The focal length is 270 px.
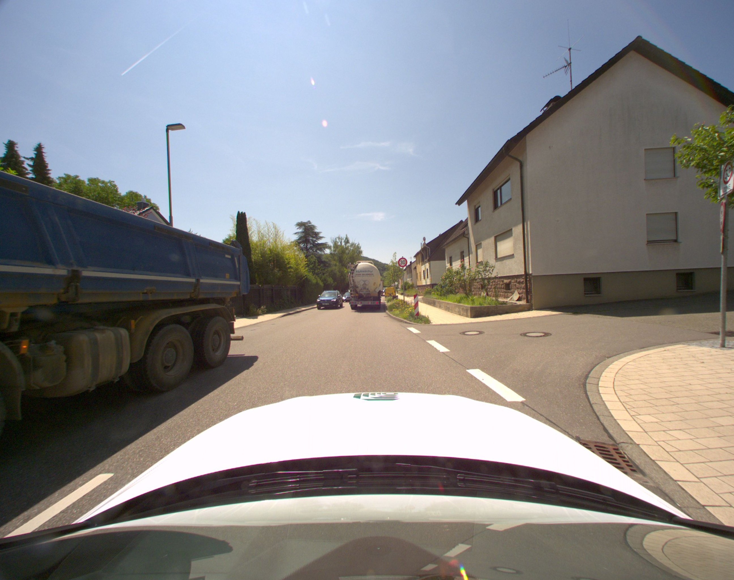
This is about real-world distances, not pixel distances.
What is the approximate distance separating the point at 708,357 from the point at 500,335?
12.8ft

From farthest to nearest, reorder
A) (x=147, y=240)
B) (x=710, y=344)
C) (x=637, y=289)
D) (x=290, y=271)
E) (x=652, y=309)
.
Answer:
(x=290, y=271), (x=637, y=289), (x=652, y=309), (x=710, y=344), (x=147, y=240)

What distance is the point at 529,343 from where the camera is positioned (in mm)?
6663

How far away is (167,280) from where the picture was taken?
432cm

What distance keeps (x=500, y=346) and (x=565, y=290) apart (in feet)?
25.1

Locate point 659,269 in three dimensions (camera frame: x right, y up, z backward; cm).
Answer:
(1225, 80, -1170)

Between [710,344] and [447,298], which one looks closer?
[710,344]

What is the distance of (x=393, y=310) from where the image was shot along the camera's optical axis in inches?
707

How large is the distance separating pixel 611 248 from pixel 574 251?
1.50 m

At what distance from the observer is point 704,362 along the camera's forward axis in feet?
14.1

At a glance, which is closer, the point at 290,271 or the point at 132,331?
the point at 132,331

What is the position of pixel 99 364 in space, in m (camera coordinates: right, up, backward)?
(-3.23, -0.89, -3.25)

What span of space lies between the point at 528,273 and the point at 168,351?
1308cm

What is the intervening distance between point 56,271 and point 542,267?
14082 mm

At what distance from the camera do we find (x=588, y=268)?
466 inches

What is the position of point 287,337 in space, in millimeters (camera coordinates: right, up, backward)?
(-2932, -1668, -9453)

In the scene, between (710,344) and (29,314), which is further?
(710,344)

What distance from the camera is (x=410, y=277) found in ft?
235

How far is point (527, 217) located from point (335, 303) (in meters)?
16.3

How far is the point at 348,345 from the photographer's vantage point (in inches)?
302

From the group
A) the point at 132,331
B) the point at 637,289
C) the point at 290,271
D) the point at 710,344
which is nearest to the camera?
the point at 132,331

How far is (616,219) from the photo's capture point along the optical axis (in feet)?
38.6

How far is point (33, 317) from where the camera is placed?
2934 millimetres
